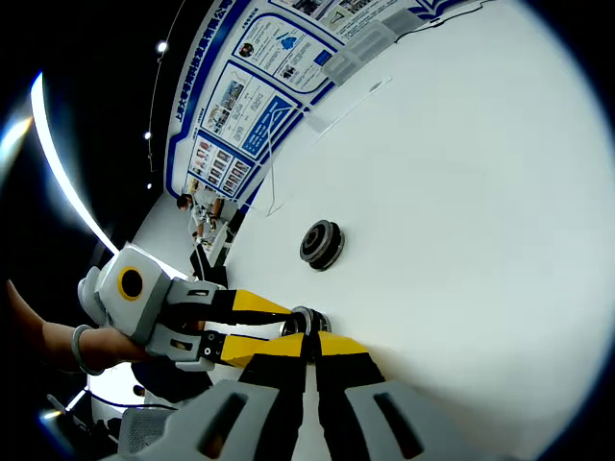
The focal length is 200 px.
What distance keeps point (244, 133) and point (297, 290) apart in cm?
270.4

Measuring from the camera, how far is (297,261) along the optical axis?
9.05 inches

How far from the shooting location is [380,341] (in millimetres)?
98

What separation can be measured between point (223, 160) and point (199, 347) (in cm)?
322.4

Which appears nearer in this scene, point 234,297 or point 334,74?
point 234,297

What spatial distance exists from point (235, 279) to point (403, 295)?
1.347 feet

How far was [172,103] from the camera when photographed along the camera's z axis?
1932 mm

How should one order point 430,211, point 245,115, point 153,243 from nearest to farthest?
point 430,211 → point 245,115 → point 153,243

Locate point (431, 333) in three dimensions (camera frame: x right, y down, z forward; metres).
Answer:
(0.058, 0.046, 0.077)

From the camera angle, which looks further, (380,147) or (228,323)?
(380,147)

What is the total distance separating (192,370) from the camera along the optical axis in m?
0.113

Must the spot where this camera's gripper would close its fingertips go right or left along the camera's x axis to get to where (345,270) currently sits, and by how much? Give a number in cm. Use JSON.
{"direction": "right", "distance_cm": 2.3}

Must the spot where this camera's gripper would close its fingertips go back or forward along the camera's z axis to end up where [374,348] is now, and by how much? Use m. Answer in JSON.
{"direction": "back", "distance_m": 0.027}

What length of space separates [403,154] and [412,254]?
10.6cm

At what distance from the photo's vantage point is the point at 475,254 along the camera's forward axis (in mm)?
76

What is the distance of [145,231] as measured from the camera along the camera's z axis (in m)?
3.289

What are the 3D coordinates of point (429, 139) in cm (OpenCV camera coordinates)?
(10.3, -8.6, 14.1)

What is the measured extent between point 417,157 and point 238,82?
2.472 m

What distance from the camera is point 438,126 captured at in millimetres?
136

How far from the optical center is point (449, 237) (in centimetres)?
9.4

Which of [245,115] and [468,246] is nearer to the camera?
[468,246]

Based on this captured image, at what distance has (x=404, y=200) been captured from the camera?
5.45 inches

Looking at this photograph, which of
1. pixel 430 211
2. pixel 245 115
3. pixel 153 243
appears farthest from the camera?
pixel 153 243

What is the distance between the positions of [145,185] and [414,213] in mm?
4682

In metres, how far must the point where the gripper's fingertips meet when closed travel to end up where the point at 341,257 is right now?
0.065

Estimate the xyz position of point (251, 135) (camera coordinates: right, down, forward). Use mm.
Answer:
(-785, -1340, 2354)

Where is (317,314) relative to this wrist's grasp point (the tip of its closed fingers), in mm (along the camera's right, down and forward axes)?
(1, -8, 10)
